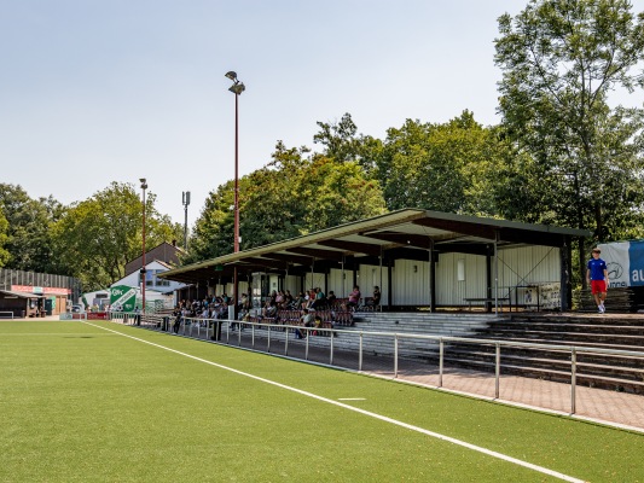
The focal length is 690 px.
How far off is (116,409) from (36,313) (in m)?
60.6

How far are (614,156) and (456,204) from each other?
830 inches

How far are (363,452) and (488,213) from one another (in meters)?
39.1

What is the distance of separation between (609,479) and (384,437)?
2.37m

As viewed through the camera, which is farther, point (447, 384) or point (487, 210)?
point (487, 210)

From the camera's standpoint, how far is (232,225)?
5483cm

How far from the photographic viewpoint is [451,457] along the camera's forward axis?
6389 millimetres

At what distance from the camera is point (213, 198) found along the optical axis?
73.1 meters

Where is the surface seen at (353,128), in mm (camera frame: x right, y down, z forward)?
(3101, -11168, 68727)

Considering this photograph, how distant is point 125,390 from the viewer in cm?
1115

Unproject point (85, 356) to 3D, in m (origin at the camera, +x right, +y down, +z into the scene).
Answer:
(-6.29, 3.07, 18.40)

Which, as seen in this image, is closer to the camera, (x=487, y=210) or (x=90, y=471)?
(x=90, y=471)

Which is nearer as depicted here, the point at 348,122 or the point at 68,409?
the point at 68,409

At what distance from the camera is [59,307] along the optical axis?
78.7 meters

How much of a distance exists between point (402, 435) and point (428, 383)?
5.31 metres

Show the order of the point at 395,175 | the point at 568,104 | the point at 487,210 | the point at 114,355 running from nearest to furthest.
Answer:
the point at 114,355
the point at 568,104
the point at 487,210
the point at 395,175

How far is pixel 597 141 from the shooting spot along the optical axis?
84.7ft

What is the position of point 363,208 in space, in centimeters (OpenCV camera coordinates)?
(265, -215, 4497)

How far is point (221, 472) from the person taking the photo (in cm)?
561

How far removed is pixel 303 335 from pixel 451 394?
39.1 feet

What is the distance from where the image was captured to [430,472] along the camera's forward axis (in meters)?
5.75

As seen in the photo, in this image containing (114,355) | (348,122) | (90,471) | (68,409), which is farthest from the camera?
(348,122)

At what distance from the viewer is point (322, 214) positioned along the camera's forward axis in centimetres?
4441
